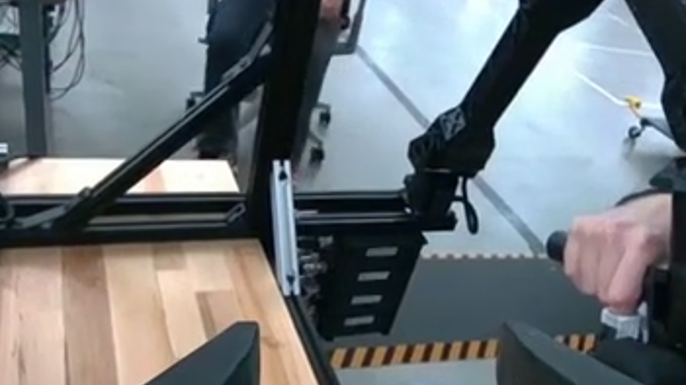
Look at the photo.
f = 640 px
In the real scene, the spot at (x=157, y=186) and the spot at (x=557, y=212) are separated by 246 cm, point to point.
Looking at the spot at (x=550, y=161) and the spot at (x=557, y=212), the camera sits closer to the spot at (x=557, y=212).
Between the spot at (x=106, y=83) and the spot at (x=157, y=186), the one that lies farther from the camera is the spot at (x=106, y=83).
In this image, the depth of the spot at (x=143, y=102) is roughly 284 cm.
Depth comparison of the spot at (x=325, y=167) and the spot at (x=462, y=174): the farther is the spot at (x=325, y=167).
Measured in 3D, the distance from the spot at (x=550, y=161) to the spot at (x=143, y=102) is 208 cm.
